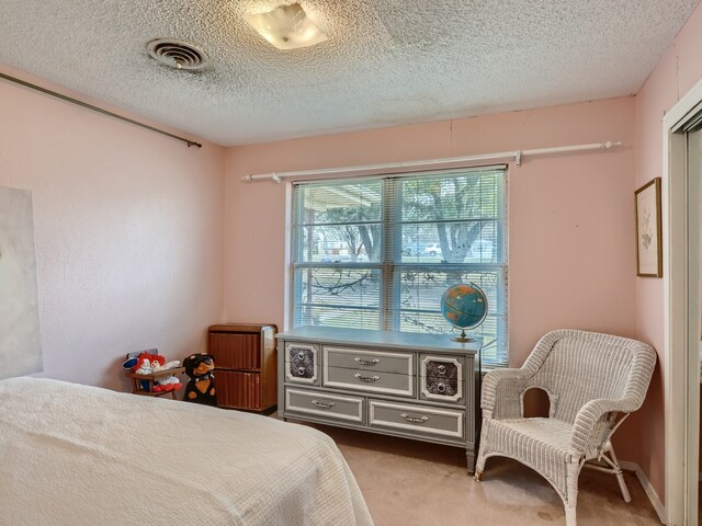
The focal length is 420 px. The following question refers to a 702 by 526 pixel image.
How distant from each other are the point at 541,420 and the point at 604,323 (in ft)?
2.53

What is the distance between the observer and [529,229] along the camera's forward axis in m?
2.93

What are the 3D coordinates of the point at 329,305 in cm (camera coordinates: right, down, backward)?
(-19, 37, -365)

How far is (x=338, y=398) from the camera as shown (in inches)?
116

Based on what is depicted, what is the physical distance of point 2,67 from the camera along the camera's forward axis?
89.1 inches

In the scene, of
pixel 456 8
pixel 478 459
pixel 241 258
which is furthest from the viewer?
pixel 241 258

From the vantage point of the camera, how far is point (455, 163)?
313cm

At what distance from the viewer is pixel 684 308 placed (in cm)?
202

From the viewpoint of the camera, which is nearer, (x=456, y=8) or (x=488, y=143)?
(x=456, y=8)

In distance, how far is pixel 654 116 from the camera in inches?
91.4

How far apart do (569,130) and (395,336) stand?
1.86 m

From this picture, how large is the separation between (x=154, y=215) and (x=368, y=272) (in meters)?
1.74

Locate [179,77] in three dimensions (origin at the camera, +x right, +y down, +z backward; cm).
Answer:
(-101, -109, -244)

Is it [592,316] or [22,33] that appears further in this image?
[592,316]

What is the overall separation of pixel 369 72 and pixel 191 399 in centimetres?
275

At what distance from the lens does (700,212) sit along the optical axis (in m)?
2.00

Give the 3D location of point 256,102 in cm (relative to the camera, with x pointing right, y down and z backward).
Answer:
(-64, -109, -282)

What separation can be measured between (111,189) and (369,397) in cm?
227

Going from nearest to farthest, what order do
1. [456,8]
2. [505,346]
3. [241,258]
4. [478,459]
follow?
1. [456,8]
2. [478,459]
3. [505,346]
4. [241,258]

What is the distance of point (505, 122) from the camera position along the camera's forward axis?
300 cm

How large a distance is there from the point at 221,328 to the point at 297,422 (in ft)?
3.46

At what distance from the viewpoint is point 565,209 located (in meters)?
2.84
